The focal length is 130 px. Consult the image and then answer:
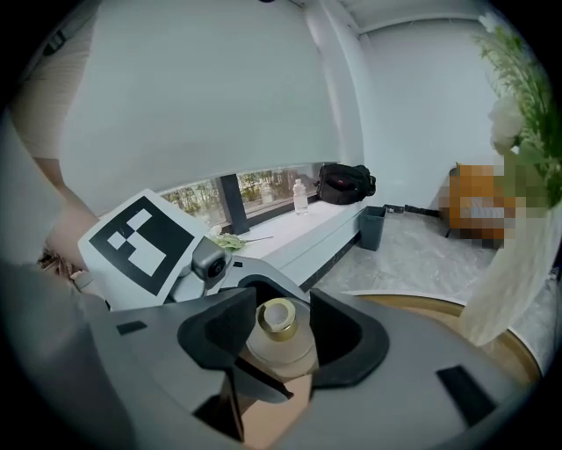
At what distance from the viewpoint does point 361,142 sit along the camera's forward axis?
0.834m

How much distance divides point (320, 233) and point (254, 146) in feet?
1.735

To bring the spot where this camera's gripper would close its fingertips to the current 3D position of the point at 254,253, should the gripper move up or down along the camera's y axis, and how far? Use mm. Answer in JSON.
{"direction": "down", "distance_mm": 65}

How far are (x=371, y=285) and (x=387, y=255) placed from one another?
1.195ft

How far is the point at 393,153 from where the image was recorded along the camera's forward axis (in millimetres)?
1374

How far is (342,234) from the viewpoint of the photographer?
857mm

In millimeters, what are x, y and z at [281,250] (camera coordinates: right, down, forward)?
(0, 107, 510)

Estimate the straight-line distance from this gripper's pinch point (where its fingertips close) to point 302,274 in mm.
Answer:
591

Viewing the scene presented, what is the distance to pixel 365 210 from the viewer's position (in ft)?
3.369

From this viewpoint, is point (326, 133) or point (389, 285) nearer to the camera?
point (389, 285)

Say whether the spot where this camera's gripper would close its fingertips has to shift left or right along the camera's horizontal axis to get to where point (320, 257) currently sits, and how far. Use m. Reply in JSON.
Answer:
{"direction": "right", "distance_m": 0.231}

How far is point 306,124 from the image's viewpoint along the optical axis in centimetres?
71.9

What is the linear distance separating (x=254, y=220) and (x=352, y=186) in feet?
2.014

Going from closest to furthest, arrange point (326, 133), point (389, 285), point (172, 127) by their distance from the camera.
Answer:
point (172, 127), point (389, 285), point (326, 133)

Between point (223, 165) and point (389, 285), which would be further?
point (389, 285)

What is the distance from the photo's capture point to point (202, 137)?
423mm

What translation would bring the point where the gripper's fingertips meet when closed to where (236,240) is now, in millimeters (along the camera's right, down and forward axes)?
(-176, 20, 415)

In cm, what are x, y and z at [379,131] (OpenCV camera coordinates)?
(136.5, -126.6, 137.4)

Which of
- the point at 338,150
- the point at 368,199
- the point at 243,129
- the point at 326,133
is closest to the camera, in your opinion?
the point at 243,129

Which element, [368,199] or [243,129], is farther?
[368,199]

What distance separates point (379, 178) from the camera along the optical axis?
1.617 m

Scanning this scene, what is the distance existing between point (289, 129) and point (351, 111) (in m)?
0.610

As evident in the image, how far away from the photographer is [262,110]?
53.8 centimetres

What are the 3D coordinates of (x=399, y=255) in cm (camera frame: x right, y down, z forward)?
(93.2, 26.0, 83.2)

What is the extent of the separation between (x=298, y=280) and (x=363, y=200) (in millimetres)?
858

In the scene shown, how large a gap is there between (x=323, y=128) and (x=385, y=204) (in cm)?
156.5

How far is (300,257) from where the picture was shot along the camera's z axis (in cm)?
60.2
